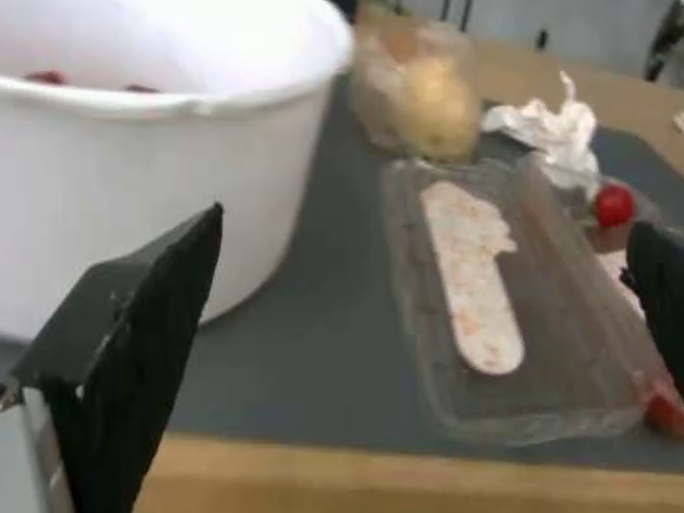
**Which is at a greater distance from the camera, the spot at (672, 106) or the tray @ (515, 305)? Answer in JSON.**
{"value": "spot at (672, 106)"}

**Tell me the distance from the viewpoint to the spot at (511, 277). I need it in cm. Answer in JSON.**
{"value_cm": 30.8}

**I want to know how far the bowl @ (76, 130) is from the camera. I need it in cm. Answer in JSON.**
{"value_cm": 16.8}

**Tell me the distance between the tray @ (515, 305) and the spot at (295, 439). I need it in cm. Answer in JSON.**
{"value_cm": 14.5}

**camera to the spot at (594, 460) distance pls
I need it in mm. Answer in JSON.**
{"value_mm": 230}

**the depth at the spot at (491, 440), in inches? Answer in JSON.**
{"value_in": 8.8}

